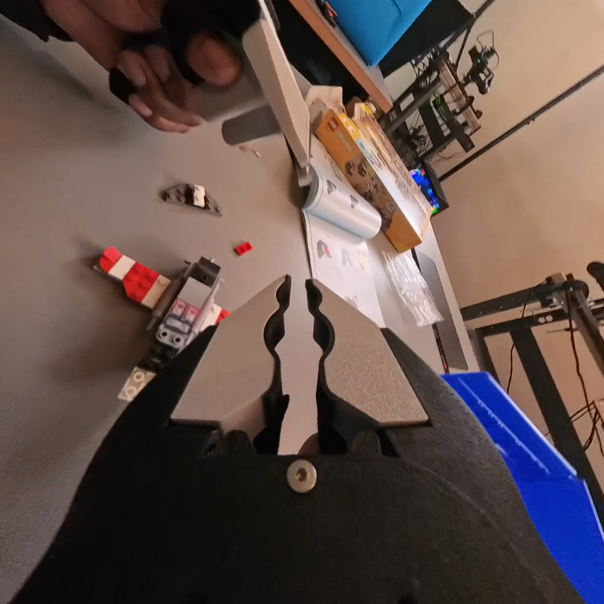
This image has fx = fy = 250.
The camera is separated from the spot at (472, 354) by 0.537 meters.
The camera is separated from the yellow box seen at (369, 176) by 0.425 meters.
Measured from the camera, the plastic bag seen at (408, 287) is 0.437 meters away.
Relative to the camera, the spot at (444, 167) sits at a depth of 2.830 meters.
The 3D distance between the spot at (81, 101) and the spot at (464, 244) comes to 3.069 meters.
